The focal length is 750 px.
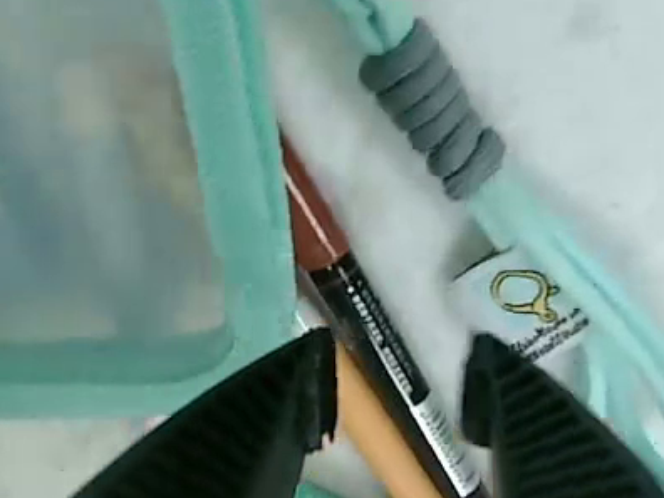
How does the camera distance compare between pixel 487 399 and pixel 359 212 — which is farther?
pixel 359 212

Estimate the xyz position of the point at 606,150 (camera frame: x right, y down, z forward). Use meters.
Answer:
(0.064, -0.023, 0.174)

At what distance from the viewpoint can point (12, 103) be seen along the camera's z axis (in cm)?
17.1

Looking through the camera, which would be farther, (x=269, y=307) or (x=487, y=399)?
(x=269, y=307)

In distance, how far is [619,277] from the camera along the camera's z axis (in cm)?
18.4

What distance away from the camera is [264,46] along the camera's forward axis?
6.35 inches

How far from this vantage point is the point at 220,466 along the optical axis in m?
0.10

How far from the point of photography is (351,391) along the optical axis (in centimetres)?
17.7

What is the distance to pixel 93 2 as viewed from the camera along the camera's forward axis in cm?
16.4

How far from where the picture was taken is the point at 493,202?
0.17 metres

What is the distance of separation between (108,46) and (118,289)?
0.06 metres

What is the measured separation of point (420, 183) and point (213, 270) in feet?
0.17

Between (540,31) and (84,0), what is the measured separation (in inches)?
3.91

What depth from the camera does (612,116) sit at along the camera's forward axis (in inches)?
6.74

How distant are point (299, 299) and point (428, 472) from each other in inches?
2.12

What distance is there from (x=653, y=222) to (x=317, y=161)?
8.3cm

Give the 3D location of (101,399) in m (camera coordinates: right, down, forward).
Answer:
(-0.055, 0.036, 0.186)

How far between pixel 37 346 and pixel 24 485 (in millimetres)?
43

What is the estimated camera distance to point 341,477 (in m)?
0.20

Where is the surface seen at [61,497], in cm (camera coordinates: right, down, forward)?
(-7.2, 6.6, 20.8)

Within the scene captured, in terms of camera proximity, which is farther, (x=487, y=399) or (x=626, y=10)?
(x=626, y=10)
